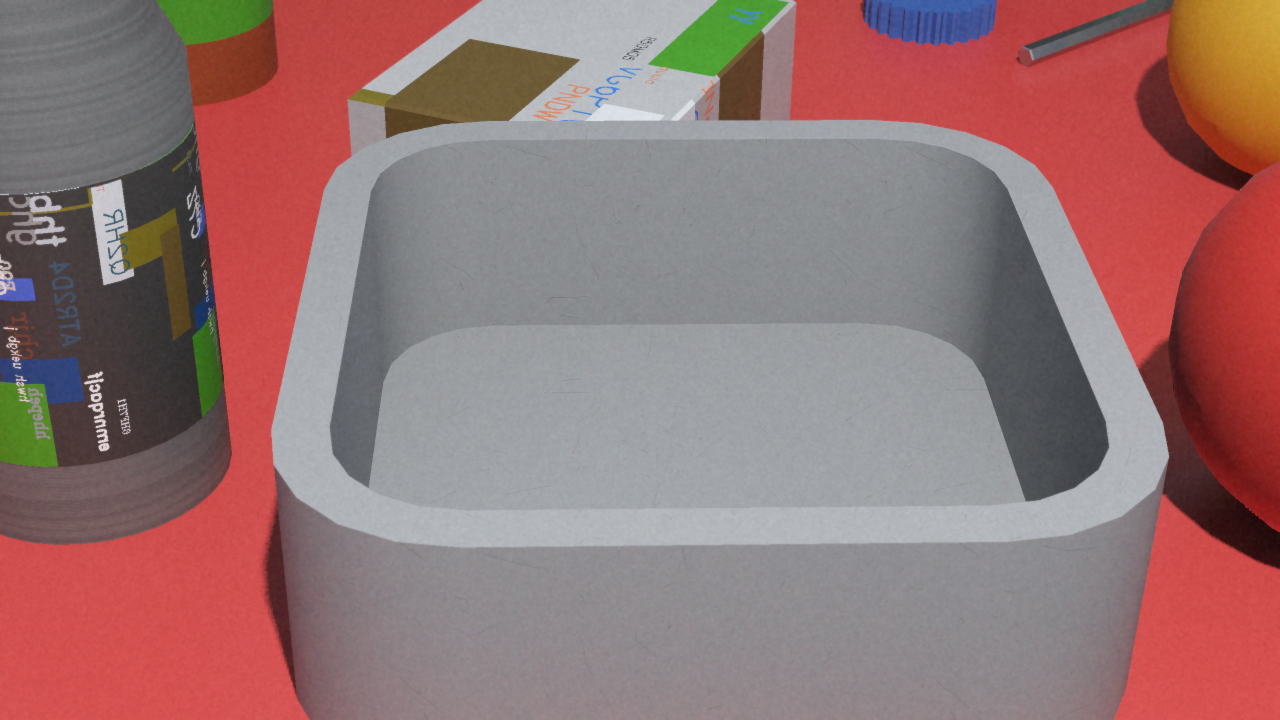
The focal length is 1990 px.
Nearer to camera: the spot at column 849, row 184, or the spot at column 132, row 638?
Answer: The spot at column 132, row 638
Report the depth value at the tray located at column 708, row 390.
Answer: About 13.8 inches
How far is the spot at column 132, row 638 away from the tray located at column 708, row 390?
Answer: About 4.3 inches
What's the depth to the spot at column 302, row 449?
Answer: About 10.5 inches
